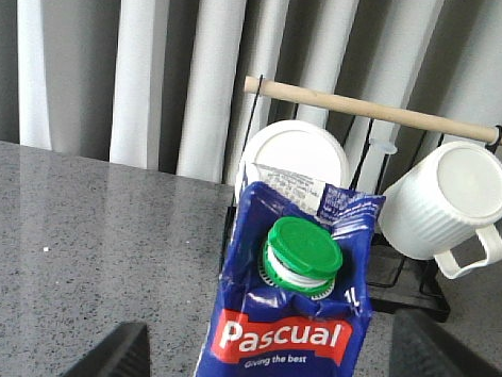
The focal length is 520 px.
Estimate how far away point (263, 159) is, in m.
0.403
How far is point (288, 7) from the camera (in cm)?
56.8
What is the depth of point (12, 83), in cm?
63.9
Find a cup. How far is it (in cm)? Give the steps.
Location: (451, 198)
Edges: (415, 166), (493, 262)
Span in the image = sqrt((493 - 415)^2 + (262 - 166)^2) = 124 px
Actual span: about 10.0 cm
Depth = focal length * actual span / span in the image = 520 * 10.0 / 124 = 41.9 cm
